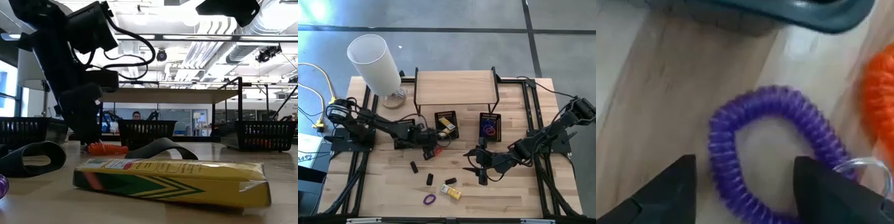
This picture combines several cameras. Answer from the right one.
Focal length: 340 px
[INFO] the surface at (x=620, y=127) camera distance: 4.2 inches
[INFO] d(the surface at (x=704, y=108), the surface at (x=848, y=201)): 2.1 inches
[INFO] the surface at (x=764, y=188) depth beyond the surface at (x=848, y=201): 1.3 inches
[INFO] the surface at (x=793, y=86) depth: 4.4 inches
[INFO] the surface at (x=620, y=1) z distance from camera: 4.4 inches
